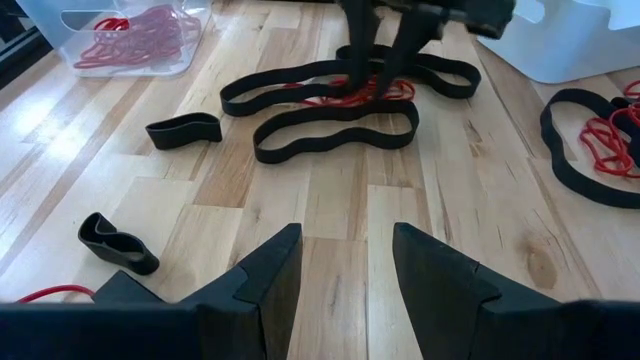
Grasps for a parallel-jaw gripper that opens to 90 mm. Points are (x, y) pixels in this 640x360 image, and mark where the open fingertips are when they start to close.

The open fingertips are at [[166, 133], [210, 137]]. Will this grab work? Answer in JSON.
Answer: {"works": false, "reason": "too_narrow"}

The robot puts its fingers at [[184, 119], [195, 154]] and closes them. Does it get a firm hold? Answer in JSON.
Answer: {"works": true}

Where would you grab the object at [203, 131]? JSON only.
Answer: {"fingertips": [[134, 146], [238, 124]]}

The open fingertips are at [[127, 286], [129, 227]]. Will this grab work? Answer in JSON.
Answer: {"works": false, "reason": "finger_hits_object"}

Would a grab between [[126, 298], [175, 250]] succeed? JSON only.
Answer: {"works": false, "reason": "slips"}

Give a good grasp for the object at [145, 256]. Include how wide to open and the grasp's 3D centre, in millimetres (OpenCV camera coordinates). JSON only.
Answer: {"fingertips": [[91, 278], [145, 228]], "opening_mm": 41, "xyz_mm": [-126, 43, 200]}

